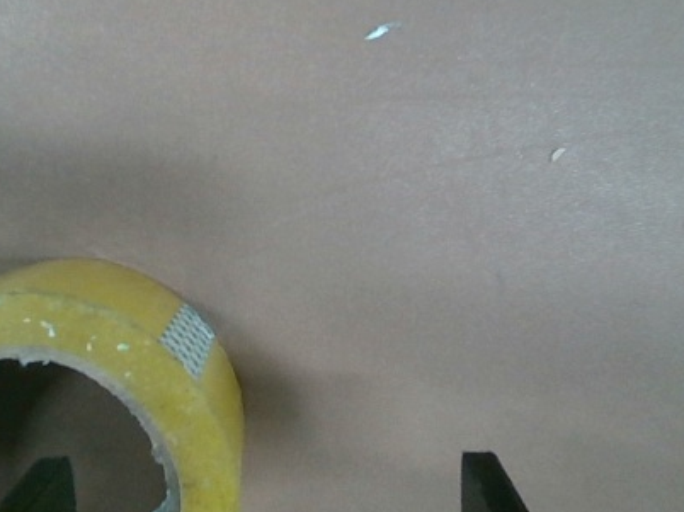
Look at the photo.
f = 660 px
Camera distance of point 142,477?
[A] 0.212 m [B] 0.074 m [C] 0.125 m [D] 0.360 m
[A] 0.212 m
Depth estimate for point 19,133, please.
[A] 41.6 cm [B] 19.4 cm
[B] 19.4 cm
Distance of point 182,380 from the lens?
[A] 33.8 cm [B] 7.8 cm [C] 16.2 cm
[C] 16.2 cm
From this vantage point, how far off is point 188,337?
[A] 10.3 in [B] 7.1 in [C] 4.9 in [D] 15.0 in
[B] 7.1 in
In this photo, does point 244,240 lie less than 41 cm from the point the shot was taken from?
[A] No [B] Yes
[B] Yes
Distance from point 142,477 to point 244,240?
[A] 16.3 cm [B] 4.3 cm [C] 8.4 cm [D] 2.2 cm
[C] 8.4 cm
